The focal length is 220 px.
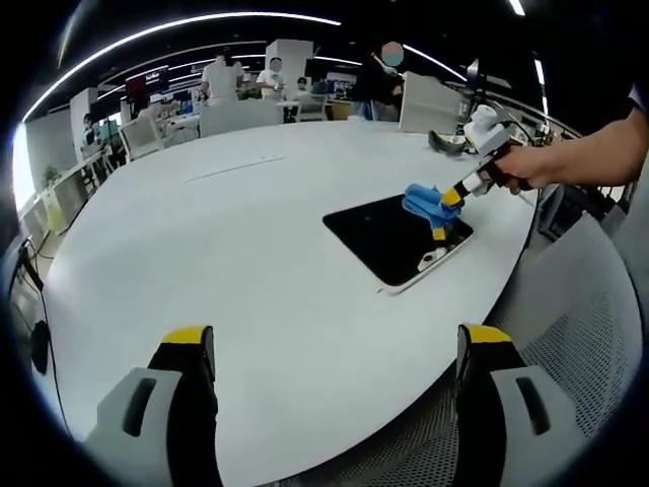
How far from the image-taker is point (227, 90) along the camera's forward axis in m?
1.598

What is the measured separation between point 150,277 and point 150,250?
0.239ft

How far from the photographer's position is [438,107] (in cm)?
107.0

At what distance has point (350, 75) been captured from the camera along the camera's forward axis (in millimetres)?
3940

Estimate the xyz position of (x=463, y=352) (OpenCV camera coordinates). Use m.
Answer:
(0.065, 0.053, 0.082)

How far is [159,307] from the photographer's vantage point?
0.196 m

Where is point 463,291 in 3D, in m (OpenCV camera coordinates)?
(0.175, 0.063, 0.245)

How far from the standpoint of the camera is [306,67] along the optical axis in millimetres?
3426

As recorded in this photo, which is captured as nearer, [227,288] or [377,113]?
[227,288]

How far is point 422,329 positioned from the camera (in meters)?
0.206

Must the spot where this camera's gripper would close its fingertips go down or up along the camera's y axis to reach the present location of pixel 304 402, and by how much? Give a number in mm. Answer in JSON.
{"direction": "down", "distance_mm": 84}

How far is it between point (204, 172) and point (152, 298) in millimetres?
436

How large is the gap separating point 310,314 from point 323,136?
0.799 meters

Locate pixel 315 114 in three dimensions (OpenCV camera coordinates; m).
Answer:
(-0.274, -2.047, 2.930)

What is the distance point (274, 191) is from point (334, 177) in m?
0.146

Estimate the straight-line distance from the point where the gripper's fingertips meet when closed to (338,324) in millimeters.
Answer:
92

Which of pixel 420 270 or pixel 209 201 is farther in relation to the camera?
pixel 209 201

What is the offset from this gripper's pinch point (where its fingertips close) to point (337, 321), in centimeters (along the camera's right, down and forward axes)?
(0.7, 2.9, 8.9)

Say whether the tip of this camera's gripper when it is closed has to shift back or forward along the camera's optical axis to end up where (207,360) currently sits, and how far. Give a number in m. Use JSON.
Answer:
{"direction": "back", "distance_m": 0.047}

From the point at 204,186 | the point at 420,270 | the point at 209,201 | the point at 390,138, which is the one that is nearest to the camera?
the point at 420,270

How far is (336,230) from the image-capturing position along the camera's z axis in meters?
0.316

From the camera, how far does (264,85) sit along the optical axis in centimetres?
319.7

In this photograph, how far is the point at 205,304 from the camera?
0.211 meters

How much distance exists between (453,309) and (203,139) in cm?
125.3

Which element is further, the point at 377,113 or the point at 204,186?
the point at 377,113

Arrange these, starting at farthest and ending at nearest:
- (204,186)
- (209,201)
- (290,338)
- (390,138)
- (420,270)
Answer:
(390,138), (204,186), (209,201), (420,270), (290,338)

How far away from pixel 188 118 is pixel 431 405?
3519 mm
